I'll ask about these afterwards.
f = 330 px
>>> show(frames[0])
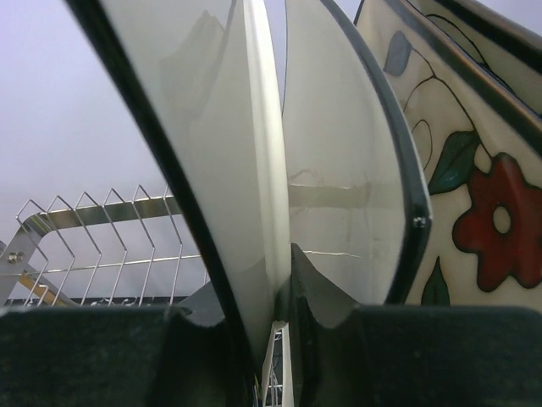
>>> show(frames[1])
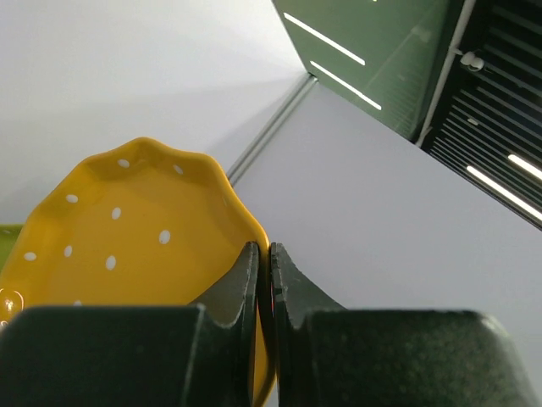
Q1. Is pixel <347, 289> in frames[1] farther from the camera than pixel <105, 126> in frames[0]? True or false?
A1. true

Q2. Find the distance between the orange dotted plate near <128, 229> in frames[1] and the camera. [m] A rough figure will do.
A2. approx. 0.19 m

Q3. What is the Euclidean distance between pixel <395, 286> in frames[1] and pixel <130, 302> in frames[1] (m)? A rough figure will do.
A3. approx. 0.68 m

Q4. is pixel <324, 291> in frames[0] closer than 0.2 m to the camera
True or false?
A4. true

